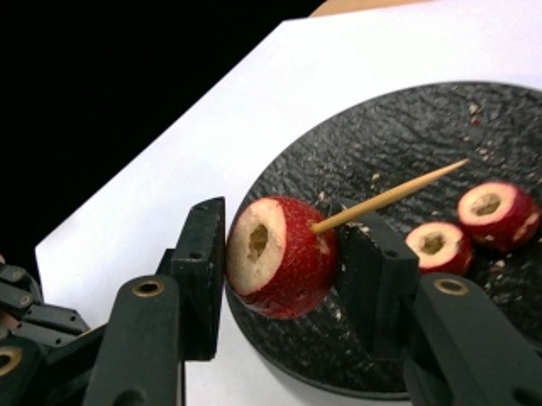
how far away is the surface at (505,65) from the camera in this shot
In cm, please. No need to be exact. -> 26 centimetres
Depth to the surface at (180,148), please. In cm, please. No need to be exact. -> 48 centimetres
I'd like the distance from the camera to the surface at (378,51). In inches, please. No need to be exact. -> 15 inches
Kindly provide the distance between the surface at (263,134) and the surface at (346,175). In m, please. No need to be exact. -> 0.15 metres
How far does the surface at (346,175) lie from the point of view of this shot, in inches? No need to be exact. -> 10 inches
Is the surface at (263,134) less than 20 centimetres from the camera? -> No
